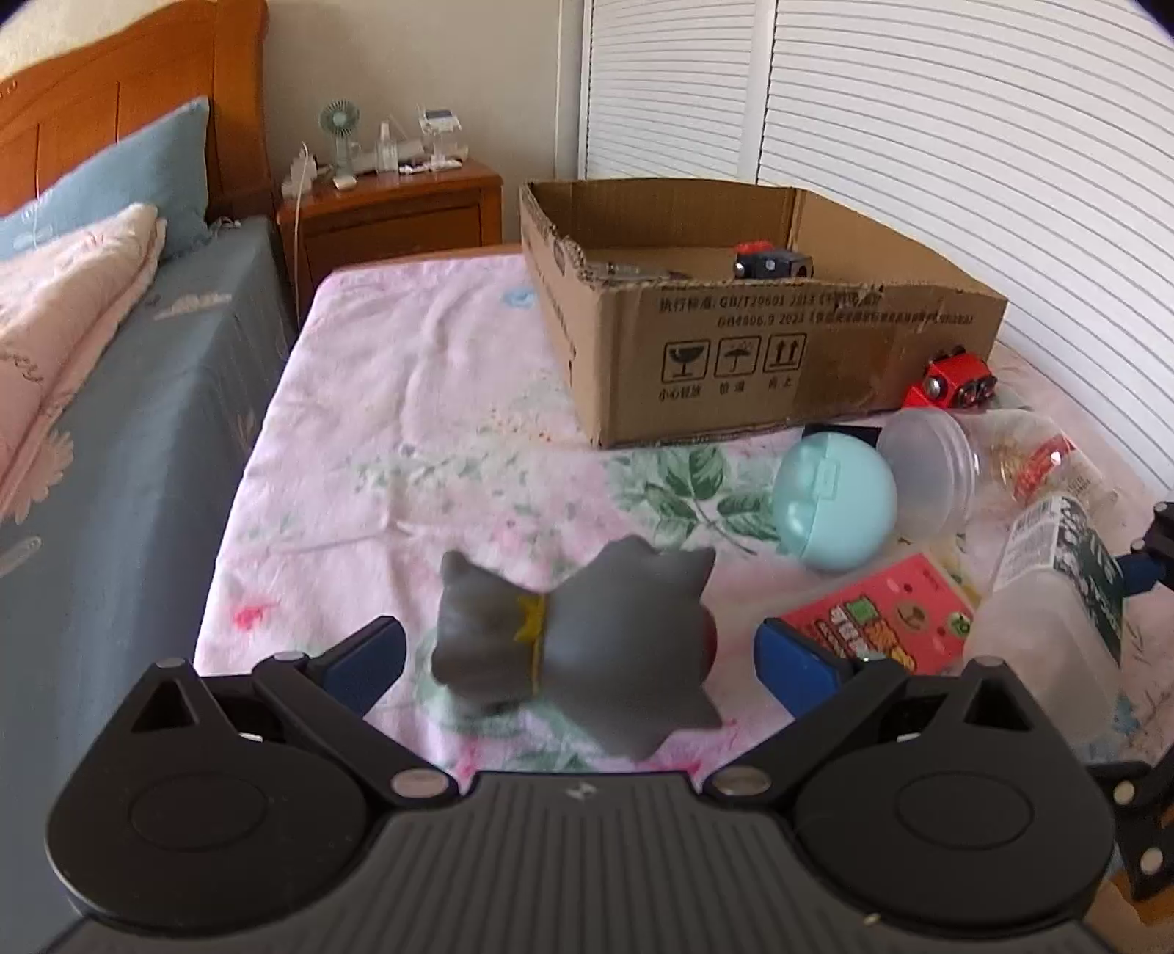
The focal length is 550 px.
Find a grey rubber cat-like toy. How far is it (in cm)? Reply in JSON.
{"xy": [587, 646], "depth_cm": 12.4}
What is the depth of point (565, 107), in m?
1.253
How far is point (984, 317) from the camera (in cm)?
23.1
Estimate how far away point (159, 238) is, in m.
0.692
